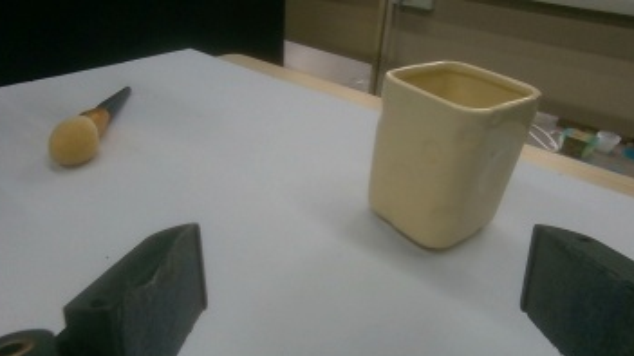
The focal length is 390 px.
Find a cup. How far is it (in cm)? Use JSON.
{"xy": [452, 150], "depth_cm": 23.3}
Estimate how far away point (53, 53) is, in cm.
83.4
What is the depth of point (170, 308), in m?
0.079
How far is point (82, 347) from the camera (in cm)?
6.2
